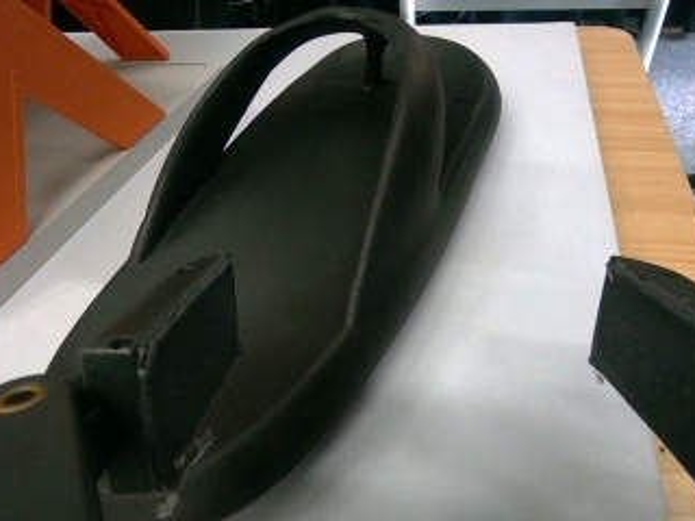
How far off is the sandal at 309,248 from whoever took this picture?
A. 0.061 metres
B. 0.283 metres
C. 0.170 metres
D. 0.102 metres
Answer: C. 0.170 metres
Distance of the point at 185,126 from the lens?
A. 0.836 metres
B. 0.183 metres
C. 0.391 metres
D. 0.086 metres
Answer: B. 0.183 metres
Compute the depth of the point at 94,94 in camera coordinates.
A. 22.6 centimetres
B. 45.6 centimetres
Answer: A. 22.6 centimetres
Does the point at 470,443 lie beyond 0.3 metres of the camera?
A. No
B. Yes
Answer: A. No
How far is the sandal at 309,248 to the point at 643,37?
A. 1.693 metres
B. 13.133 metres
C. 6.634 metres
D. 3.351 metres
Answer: A. 1.693 metres
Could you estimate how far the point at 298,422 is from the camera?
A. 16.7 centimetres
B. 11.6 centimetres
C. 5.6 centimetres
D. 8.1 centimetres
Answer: B. 11.6 centimetres
